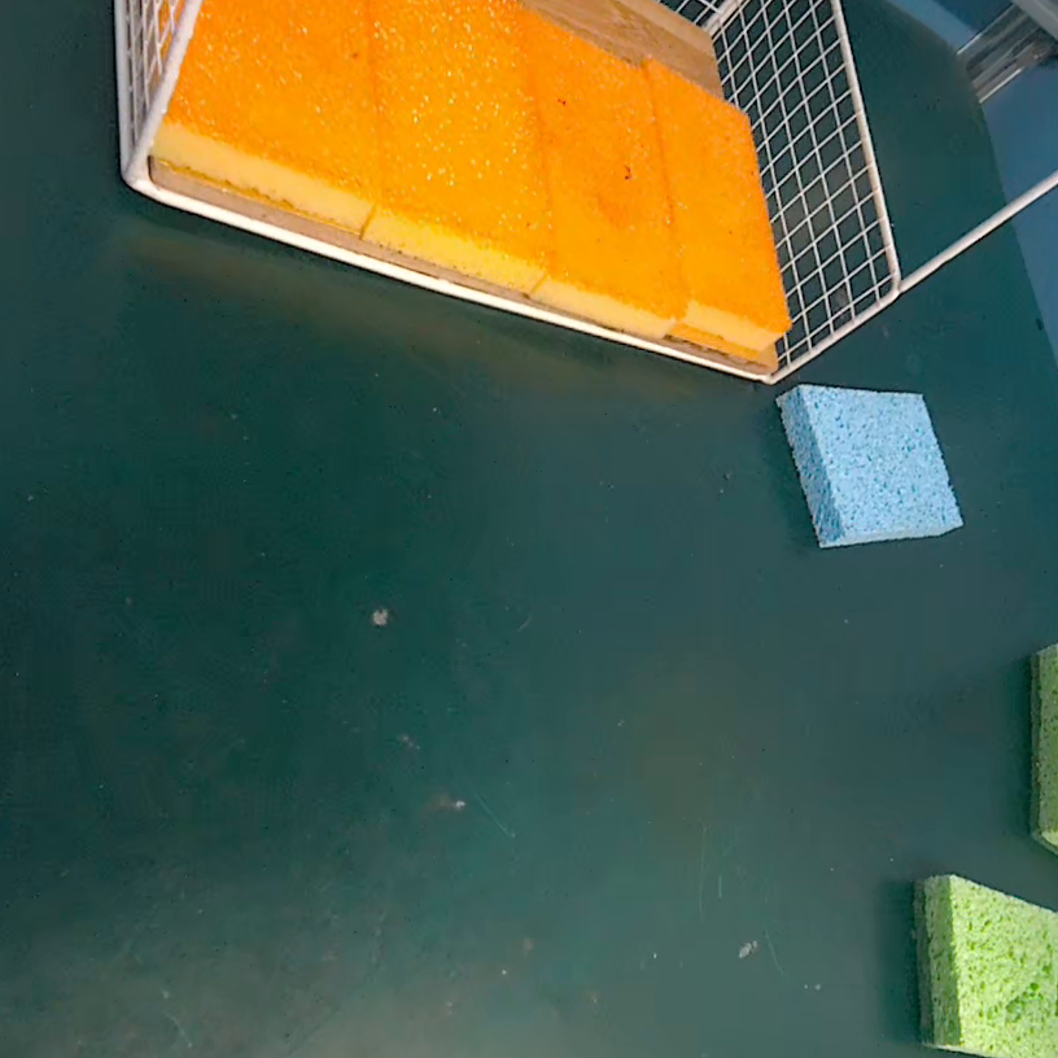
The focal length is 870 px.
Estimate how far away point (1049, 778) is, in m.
0.498
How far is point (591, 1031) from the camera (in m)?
0.293
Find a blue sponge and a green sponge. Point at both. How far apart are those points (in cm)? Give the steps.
Blue sponge: at (861, 437), depth ~ 46.0 cm
Green sponge: at (1000, 951), depth ~ 40.8 cm
Gap in the image plane ~ 23.9 cm
Depth gap = 46.0 - 40.8 = 5.2 cm
Total distance = sqrt(gap in the image plane**2 + depth gap**2) = sqrt(23.9**2 + 5.2**2) = 24.5 cm
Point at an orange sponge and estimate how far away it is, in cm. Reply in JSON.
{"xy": [265, 129], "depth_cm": 26.2}
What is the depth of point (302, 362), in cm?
29.0
